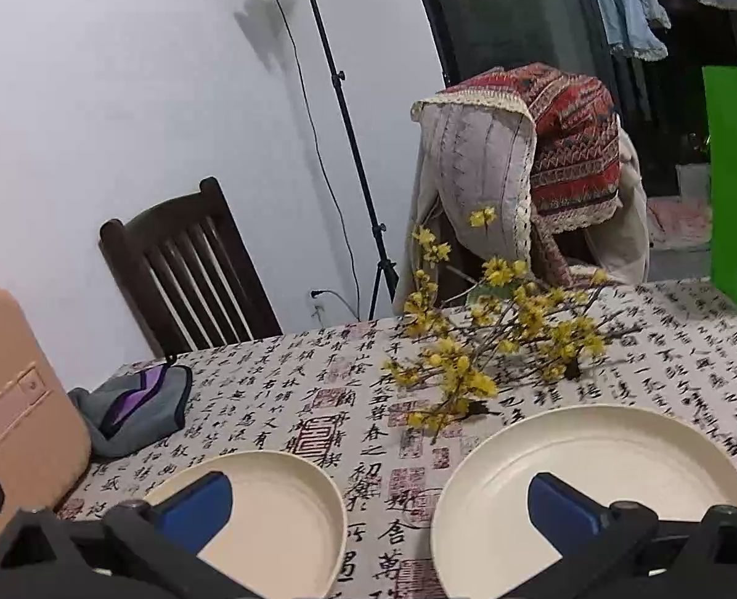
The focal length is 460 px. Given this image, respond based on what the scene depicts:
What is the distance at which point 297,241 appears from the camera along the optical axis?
1598 millimetres

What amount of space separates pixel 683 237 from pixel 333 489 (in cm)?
298.8

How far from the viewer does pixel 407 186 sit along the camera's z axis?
1704 millimetres

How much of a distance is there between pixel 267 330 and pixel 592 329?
0.887 metres

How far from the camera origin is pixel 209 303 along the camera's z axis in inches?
38.23

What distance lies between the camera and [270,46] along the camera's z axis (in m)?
1.542

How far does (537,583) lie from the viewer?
0.178ft

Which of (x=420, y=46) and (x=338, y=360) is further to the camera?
(x=420, y=46)

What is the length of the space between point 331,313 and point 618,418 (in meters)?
1.438

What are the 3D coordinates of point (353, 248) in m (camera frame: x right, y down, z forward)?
(-0.058, -0.197, 1.772)

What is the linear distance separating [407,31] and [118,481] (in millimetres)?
1738

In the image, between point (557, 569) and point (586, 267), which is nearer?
point (557, 569)

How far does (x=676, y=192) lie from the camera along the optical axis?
299.8 centimetres

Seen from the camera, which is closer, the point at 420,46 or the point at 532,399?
the point at 532,399

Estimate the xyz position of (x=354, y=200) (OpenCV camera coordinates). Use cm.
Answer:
(-5.3, -37.3, 170.1)

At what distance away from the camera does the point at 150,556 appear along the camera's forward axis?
6.1 cm

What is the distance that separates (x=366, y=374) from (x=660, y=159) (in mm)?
3411

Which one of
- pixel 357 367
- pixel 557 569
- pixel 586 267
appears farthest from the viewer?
pixel 586 267

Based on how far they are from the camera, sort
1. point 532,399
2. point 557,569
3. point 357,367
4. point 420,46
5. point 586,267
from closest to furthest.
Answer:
1. point 557,569
2. point 532,399
3. point 357,367
4. point 586,267
5. point 420,46

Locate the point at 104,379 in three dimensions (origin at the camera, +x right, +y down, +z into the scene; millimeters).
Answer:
(-453, 122, 683)

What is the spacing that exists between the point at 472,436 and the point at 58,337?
24.86 inches

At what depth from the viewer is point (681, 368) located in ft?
1.142

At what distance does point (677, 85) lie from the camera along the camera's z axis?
2457mm
